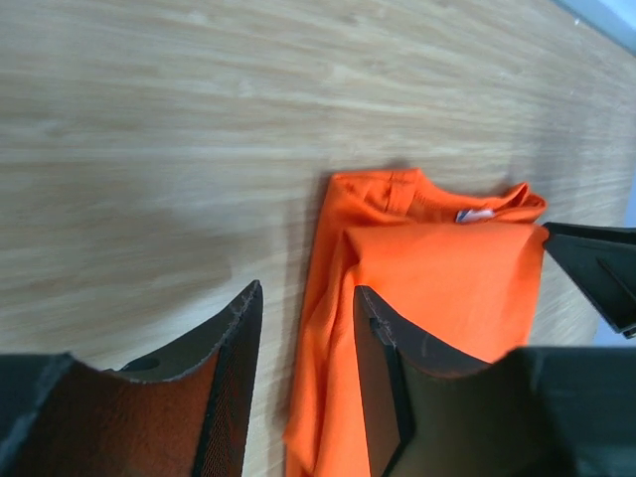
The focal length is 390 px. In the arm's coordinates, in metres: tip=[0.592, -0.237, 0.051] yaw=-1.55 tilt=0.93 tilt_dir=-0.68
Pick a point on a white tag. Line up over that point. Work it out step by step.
White tag: pixel (467, 216)
Going straight down, the gripper lands at: (270, 272)
Gap right in the image: about 0.140 m
Gap up in the image: about 0.013 m
Image right, in the arm's axes = (cos(yaw), sin(yaw)) = (cos(-1.55), sin(-1.55)) = (0.021, -1.000)
Image up, in the arm's axes = (-sin(yaw), cos(yaw)) = (1.000, 0.021)
Move = gap right * image right + gap up * image up = 0.140 * (0.021, -1.000) + 0.013 * (1.000, 0.021) = (0.016, -0.140) m
New position = tip + move = (0.592, -0.237) + (0.016, -0.140) = (0.608, -0.377) m
Length of the move = sqrt(0.016^2 + (-0.140)^2) = 0.141 m
Lined up before the move (within 0.02 m)? 0.141 >= 0.02, so no
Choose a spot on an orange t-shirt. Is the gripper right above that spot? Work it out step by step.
Orange t-shirt: pixel (462, 278)
Going straight down, the gripper lands at: (270, 272)
Gap right in the image: about 0.122 m
Gap up in the image: about -0.022 m
Image right, in the arm's axes = (cos(yaw), sin(yaw)) = (cos(-1.55), sin(-1.55)) = (0.021, -1.000)
Image up, in the arm's axes = (-sin(yaw), cos(yaw)) = (1.000, 0.021)
Move = gap right * image right + gap up * image up = 0.122 * (0.021, -1.000) + (-0.022) * (1.000, 0.021) = (-0.019, -0.122) m
New position = tip + move = (0.592, -0.237) + (-0.019, -0.122) = (0.573, -0.359) m
Length of the move = sqrt((-0.019)^2 + (-0.122)^2) = 0.123 m
Lined up (within 0.02 m)? 0.123 >= 0.02, so no
